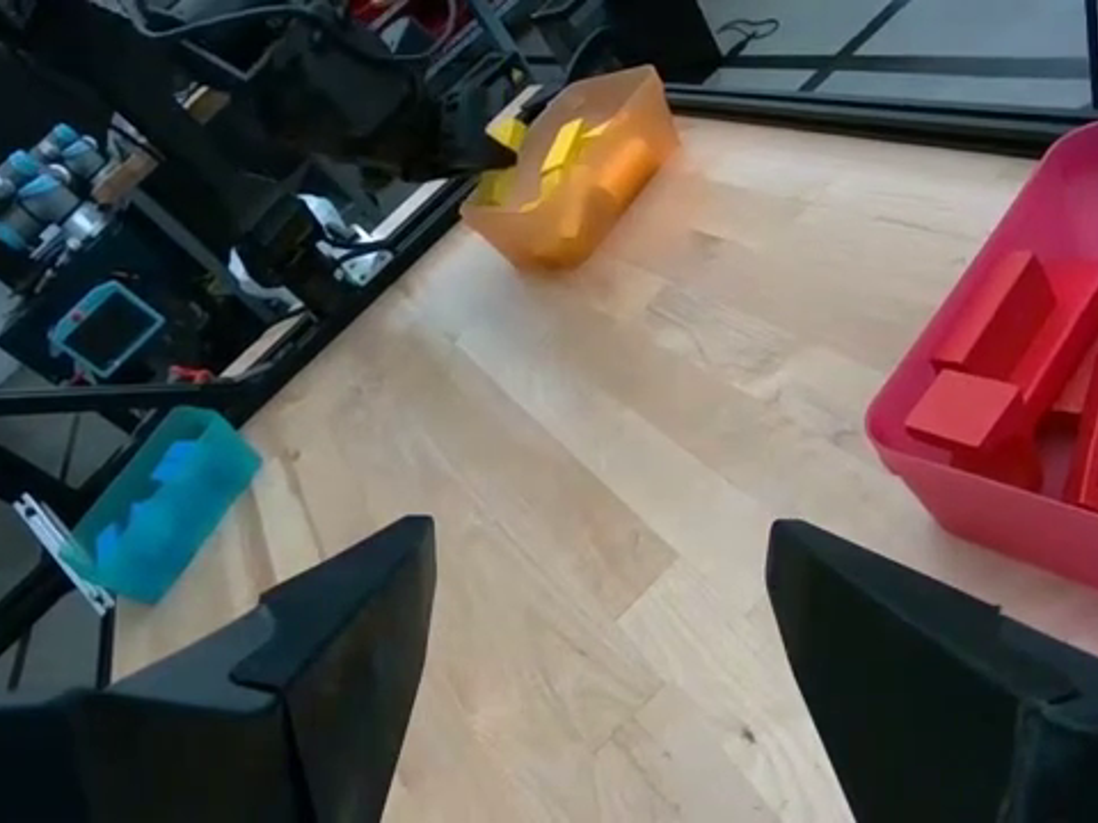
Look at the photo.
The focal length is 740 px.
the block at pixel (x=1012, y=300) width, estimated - 1.3 inches
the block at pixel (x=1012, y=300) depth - 11.6 inches
